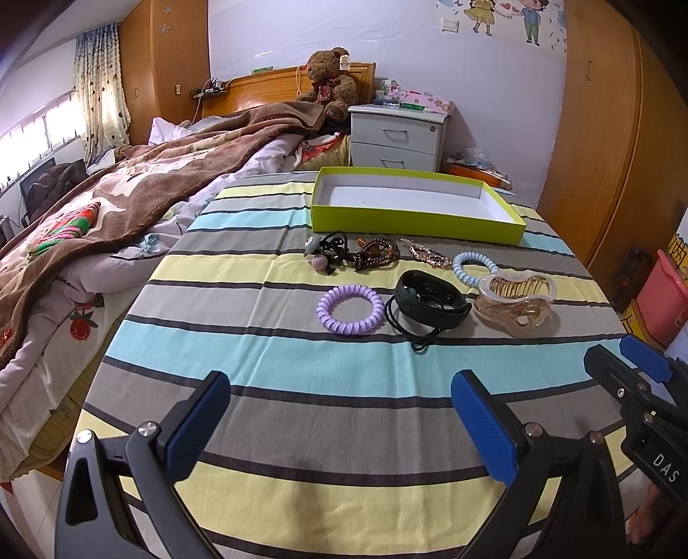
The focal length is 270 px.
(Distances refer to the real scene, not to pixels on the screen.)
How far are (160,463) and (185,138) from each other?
5.185 ft

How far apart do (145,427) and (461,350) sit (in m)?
0.203

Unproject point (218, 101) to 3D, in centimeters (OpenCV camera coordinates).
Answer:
(-97.1, -154.4, 150.7)

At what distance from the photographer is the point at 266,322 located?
20.6 cm

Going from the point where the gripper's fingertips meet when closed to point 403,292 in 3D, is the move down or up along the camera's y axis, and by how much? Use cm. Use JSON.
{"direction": "up", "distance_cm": 3.8}

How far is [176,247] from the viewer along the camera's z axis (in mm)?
288

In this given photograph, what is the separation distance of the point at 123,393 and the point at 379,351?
0.689 feet

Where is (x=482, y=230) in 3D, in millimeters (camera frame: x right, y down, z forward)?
(175, -80, 286)

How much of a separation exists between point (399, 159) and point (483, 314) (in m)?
1.004

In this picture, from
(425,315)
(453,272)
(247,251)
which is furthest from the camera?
(247,251)

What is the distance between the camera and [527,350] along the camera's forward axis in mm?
184

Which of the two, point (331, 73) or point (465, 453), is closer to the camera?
point (465, 453)

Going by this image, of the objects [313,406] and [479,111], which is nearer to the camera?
[313,406]

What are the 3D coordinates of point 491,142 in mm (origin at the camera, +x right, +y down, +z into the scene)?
(829, -845, 1098)

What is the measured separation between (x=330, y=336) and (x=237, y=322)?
7.8 centimetres

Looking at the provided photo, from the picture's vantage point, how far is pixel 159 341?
0.189 m

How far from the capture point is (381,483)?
0.398 ft

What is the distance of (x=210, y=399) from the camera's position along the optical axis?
0.090 meters

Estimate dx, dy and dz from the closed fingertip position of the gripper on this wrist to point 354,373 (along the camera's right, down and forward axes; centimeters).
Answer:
(0.9, 1.8, 4.6)

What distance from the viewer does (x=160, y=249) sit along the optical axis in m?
0.446

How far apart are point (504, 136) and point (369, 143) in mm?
798

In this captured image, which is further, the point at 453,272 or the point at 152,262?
the point at 152,262

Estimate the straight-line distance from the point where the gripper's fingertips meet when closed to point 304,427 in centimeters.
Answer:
5.4

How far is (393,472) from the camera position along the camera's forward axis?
0.414 ft

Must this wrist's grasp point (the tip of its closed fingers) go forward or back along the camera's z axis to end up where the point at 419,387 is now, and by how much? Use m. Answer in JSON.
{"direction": "forward", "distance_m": 0.037}

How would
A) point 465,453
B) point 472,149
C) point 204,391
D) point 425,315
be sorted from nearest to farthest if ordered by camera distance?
point 204,391
point 465,453
point 425,315
point 472,149

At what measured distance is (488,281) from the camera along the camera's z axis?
0.655 feet
